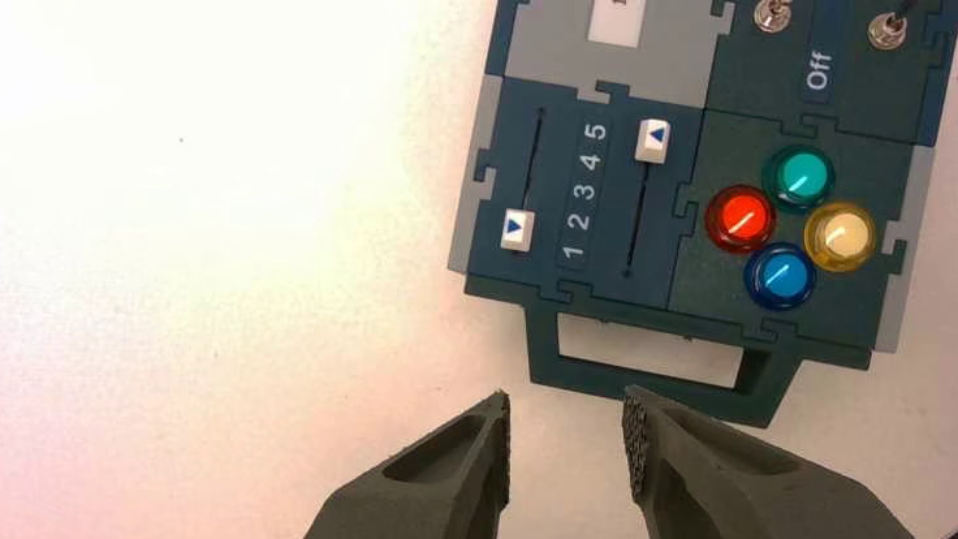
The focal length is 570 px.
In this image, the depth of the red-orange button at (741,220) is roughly 266 millimeters.
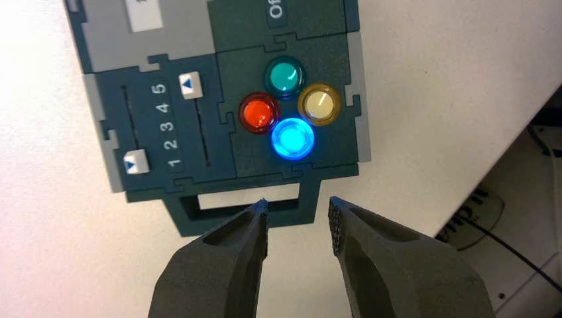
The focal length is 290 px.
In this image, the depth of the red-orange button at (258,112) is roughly 221 millimeters.
